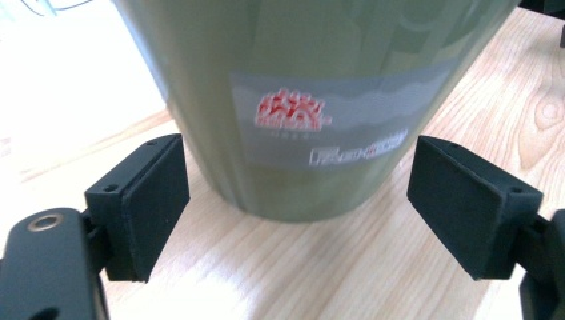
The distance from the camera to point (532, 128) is 10.0 inches.
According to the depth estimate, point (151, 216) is 3.1 inches from the camera.
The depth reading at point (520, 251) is 2.7 inches.
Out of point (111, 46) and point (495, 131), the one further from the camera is point (111, 46).
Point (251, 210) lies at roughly 7.7 inches from the camera.
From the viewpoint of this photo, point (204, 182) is 8.6 inches away.
